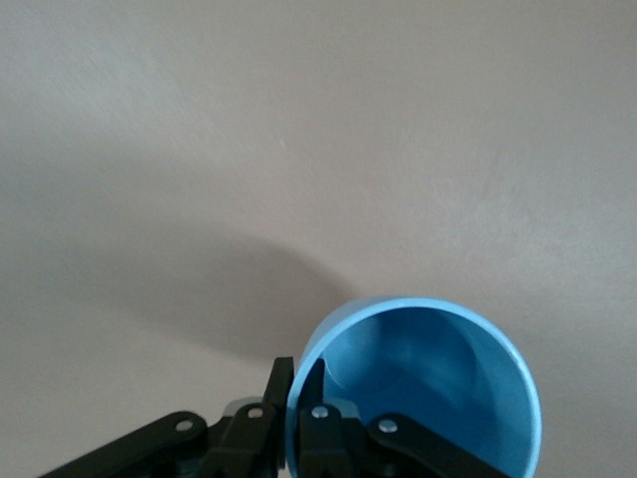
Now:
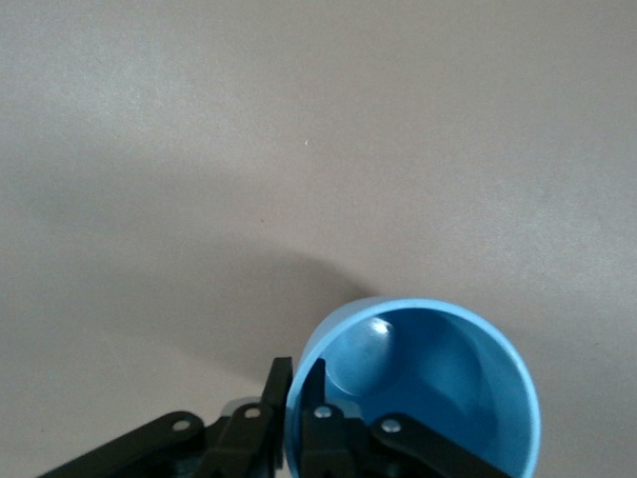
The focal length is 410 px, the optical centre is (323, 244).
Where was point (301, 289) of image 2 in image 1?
[276, 271]
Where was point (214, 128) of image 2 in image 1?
[199, 128]
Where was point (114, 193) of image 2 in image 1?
[107, 184]
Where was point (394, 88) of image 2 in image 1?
[358, 97]
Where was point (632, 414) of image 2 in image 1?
[555, 377]
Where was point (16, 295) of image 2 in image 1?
[13, 276]
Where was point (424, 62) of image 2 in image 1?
[385, 75]
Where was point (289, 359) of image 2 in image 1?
on the gripper
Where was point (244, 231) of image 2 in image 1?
[226, 219]
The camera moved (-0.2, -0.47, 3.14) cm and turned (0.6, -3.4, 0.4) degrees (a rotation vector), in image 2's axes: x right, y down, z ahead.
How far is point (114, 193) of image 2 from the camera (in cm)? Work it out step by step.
Match in image 1: (107, 184)
Lens distortion: small
Without the rotation = (107, 184) rotated by (-0.6, 3.4, -0.4) degrees = (137, 191)
Shift in x = 137 - 114 = 23 px
Pixels from centre = 137 - 323 = -186 px
Depth = (focal length * move right - pixels from centre * move ahead) / shift = (410 * (-0.2) - (-186) * 3.14) / 23 = (-82 - (-584.04)) / 23 = 502.04 / 23 = 21.8 cm
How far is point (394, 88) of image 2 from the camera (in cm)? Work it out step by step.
Match in image 1: (358, 97)
Lens distortion: small
Without the rotation = (358, 97) rotated by (-0.6, 3.4, -0.4) degrees = (381, 101)
Shift in x = 381 - 394 = -13 px
Pixels from centre = 381 - 323 = 58 px
Depth = (focal length * move right - pixels from centre * move ahead) / shift = (410 * (-0.2) - 58 * 3.14) / (-13) = (-82 - 182.12) / (-13) = -264.12 / (-13) = 20.3 cm
